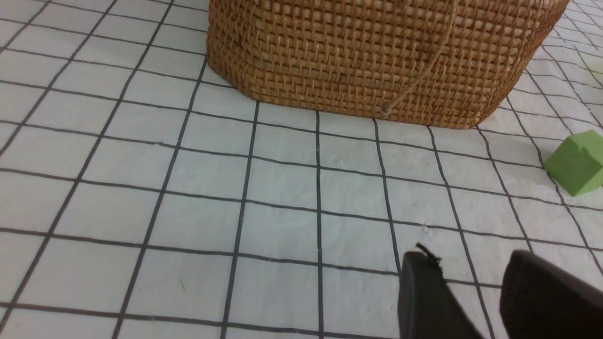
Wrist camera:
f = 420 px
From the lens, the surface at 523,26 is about 30cm away.
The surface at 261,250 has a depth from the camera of 24cm.
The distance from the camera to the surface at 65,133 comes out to 27cm.
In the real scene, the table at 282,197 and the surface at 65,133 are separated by 14cm, point to point.
